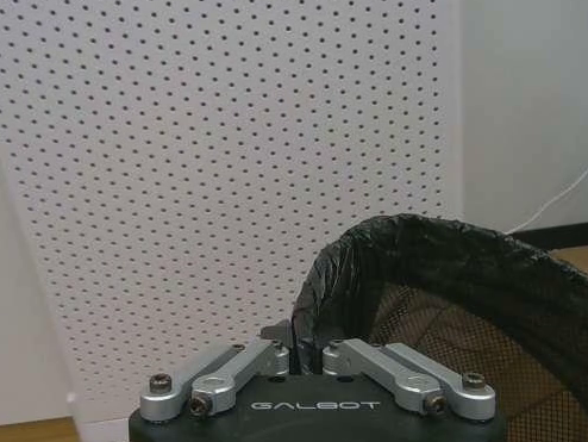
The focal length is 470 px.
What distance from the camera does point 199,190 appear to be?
54.3 centimetres

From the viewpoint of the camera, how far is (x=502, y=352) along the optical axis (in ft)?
0.89

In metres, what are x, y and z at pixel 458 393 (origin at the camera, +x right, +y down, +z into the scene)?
(0.043, 0.045, 0.123)

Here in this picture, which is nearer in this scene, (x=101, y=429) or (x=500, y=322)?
(x=500, y=322)

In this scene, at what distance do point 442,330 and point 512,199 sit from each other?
0.97m

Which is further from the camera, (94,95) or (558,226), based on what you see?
(558,226)

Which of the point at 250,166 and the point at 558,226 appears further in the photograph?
the point at 558,226

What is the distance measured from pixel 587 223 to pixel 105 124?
1.15 m

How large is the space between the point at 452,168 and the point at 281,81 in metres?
0.23

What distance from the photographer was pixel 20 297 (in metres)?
0.62

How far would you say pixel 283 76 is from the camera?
1.673ft

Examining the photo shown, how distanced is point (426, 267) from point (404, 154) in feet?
0.95

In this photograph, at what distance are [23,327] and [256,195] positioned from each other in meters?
0.39

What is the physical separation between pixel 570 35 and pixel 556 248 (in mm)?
497

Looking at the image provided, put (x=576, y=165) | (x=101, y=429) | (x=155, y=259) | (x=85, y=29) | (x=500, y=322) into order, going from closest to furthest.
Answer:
(x=500, y=322) < (x=85, y=29) < (x=155, y=259) < (x=101, y=429) < (x=576, y=165)

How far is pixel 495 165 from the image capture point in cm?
111.5

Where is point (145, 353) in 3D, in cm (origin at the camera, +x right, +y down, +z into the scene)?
(-19.5, 17.4, 60.7)

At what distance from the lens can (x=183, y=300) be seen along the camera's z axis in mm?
586

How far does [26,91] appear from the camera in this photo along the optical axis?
49.7 centimetres

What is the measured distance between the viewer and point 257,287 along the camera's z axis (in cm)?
58.7

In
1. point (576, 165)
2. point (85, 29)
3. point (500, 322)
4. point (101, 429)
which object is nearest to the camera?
point (500, 322)

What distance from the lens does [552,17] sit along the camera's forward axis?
1015 mm

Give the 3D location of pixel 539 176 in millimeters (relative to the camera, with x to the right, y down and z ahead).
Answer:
(585, -105, 1130)
